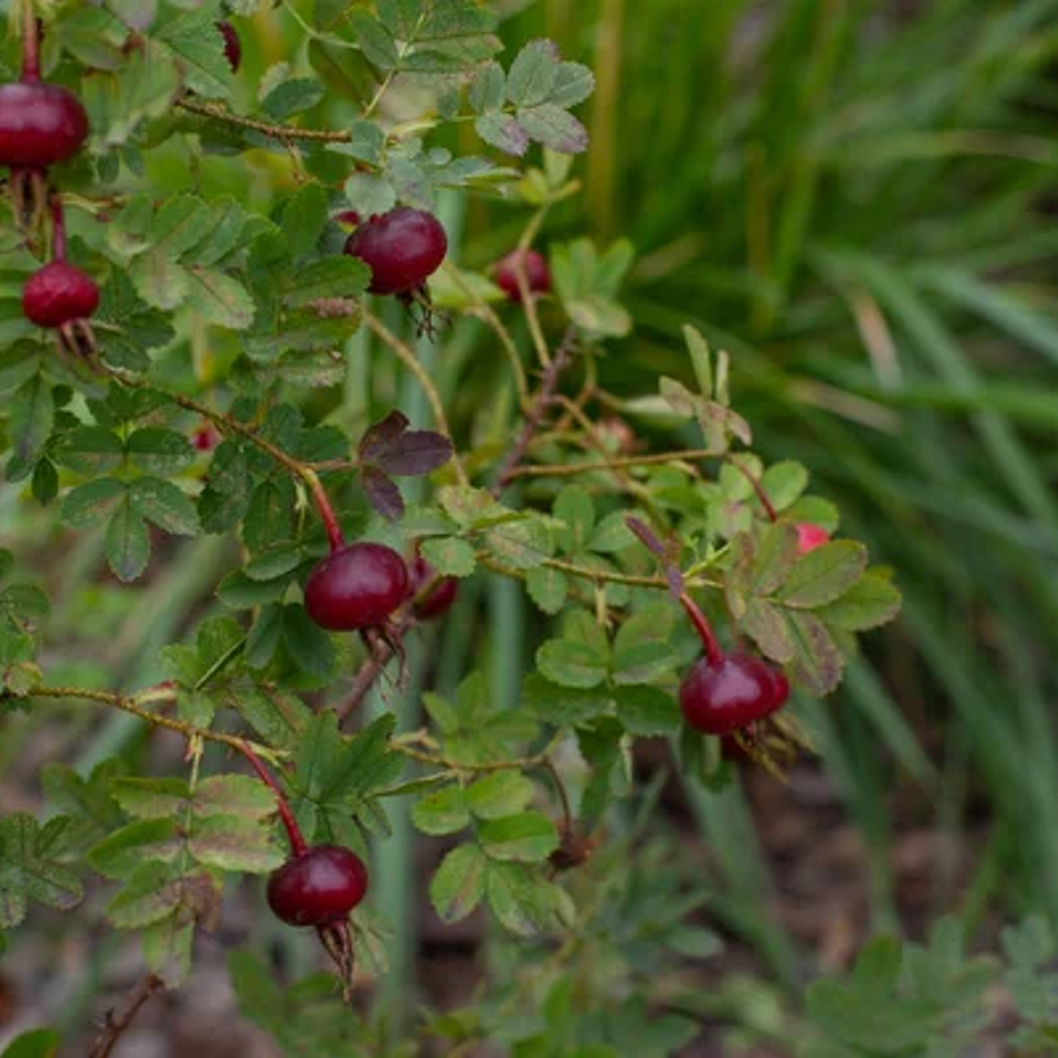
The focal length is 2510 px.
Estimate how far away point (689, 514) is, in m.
0.383
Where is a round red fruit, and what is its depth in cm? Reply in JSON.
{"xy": [27, 125], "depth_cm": 28.3}
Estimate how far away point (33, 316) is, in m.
0.286
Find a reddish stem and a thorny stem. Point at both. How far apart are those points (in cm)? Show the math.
Reddish stem: at (279, 800), depth: about 31.9 cm
Thorny stem: at (268, 450), depth: about 32.2 cm
Gap in the image plane: about 4.4 cm
Depth gap = 32.2 - 31.9 = 0.3 cm
Distance = sqrt(gap in the image plane^2 + depth gap^2) = sqrt(4.4^2 + 0.3^2) = 4.4 cm
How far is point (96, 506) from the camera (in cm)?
32.0
